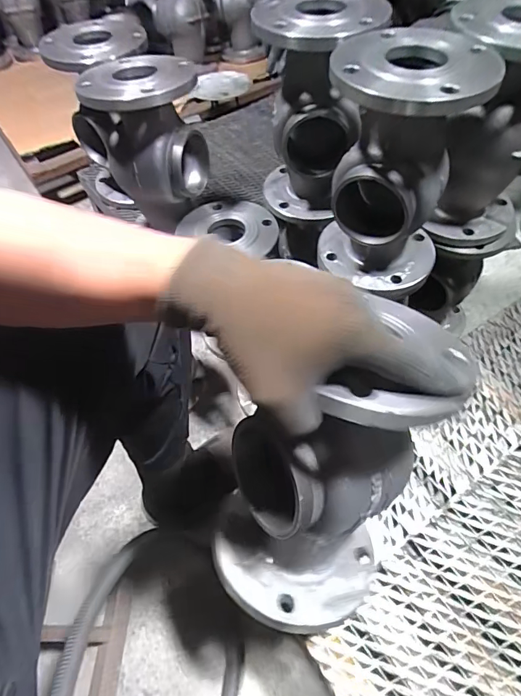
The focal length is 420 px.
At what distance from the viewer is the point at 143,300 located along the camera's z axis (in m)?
0.256

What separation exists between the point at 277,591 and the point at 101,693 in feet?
1.230

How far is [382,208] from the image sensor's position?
2.082 feet

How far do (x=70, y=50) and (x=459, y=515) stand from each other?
36.39 inches

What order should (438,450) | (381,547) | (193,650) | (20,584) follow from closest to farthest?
(20,584)
(381,547)
(438,450)
(193,650)

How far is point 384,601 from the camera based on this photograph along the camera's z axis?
0.473 meters

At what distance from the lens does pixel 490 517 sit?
0.519 m

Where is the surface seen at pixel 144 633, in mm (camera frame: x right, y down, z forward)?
(-174, 430, 645)

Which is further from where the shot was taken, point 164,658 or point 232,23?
point 232,23

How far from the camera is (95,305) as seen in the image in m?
0.277

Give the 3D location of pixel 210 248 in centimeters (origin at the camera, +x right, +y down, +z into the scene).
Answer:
(-3.0, -6.0, 25.3)

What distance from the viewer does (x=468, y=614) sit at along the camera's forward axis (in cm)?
46.4

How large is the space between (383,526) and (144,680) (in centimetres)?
42.0

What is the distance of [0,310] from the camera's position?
307 mm

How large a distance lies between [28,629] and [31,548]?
64mm

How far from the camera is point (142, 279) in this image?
252 mm

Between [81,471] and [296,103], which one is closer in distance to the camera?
[81,471]

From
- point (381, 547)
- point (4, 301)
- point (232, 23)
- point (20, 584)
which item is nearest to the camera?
point (4, 301)

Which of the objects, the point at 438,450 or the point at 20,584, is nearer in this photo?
the point at 20,584

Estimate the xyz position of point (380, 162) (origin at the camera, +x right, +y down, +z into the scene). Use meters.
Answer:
(0.147, -0.227, 0.512)

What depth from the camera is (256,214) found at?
764 millimetres

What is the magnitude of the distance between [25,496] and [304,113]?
0.584 meters

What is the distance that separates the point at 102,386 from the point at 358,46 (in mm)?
487
